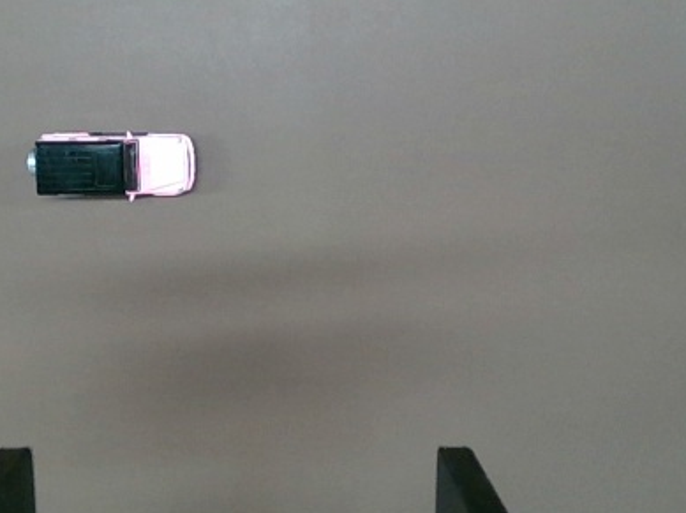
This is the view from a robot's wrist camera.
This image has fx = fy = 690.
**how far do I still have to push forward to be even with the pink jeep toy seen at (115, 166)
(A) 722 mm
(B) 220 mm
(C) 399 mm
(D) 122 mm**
C

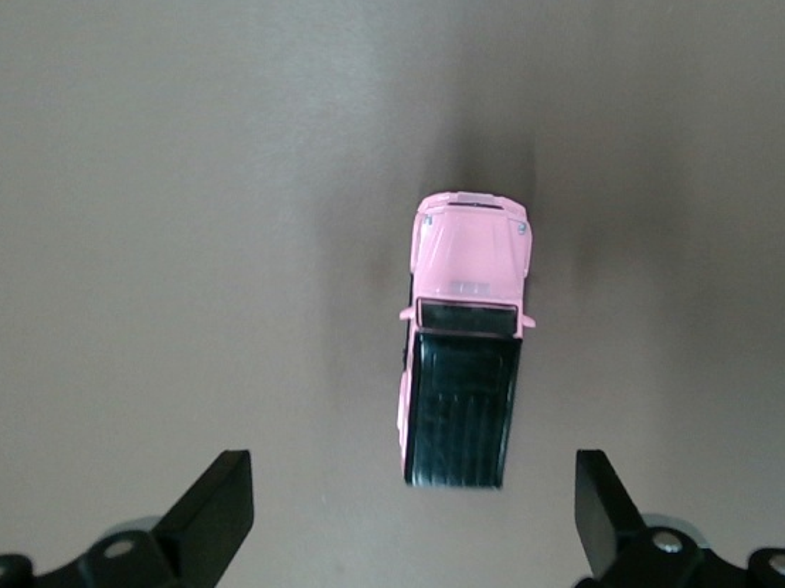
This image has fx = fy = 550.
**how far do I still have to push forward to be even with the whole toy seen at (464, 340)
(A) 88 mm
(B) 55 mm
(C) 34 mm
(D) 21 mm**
B

